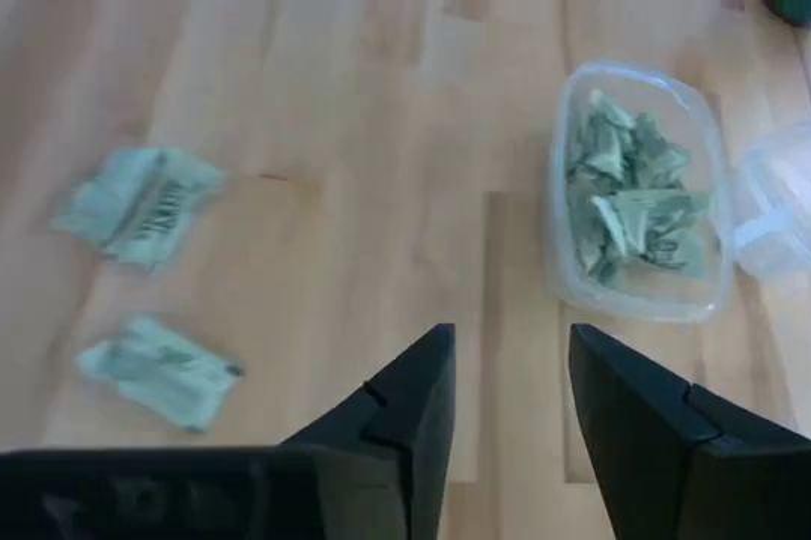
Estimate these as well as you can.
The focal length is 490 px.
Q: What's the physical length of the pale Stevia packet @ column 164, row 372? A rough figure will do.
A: About 2in.
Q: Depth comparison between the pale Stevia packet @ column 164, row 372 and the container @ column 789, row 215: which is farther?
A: The container.
